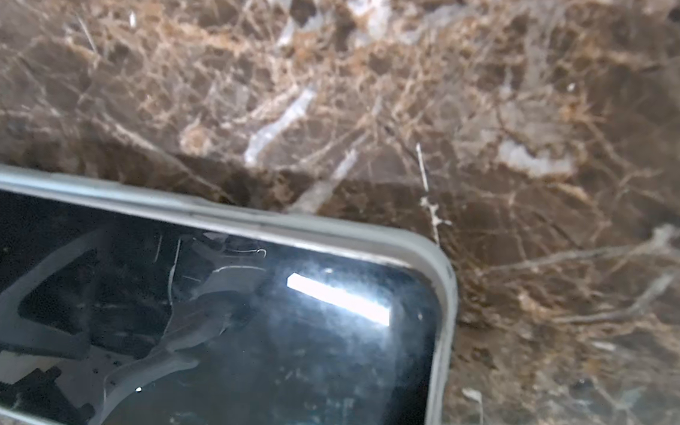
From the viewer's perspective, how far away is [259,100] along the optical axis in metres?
0.099

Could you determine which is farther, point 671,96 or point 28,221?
point 28,221

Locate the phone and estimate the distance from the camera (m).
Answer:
(176, 328), 0.109 m

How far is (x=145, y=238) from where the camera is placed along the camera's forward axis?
106mm

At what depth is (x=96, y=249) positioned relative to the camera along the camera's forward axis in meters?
0.112

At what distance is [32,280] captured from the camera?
122 millimetres

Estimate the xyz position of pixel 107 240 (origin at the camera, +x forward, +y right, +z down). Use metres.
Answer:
(0.110, -0.056, 0.007)

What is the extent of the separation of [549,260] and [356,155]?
48 mm

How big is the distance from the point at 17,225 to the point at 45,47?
0.043 m

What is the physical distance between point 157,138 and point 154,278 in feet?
0.107

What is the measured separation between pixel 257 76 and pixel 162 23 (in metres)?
0.025

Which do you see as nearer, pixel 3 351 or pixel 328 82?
pixel 328 82

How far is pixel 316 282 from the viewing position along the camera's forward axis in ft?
0.301

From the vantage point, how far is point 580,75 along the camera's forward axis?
0.244 ft

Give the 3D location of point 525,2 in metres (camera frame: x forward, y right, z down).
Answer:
(0.076, 0.036, -0.038)

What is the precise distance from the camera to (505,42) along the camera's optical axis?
78mm

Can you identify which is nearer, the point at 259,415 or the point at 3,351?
the point at 259,415

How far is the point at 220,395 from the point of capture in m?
0.109
